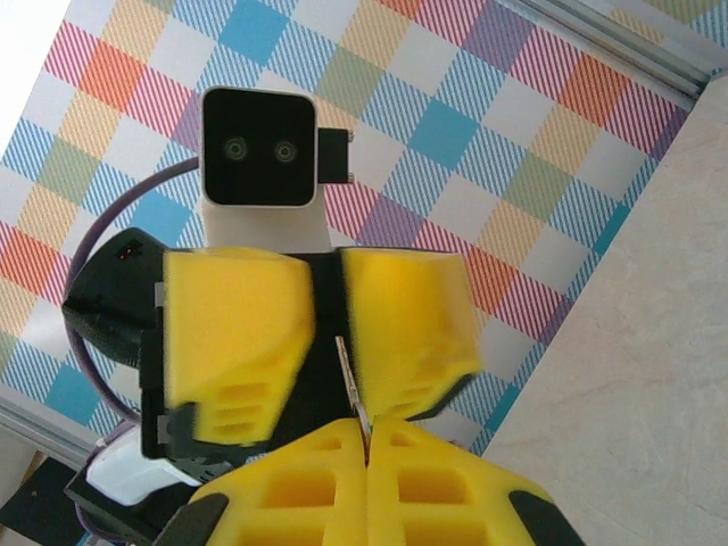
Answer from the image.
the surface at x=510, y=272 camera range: 29.1 inches.
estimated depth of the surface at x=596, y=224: 28.7 inches.
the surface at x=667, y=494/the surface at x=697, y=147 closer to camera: The surface at x=667, y=494.
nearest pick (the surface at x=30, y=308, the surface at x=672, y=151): The surface at x=672, y=151.
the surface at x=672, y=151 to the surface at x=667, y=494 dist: 18.8 inches.
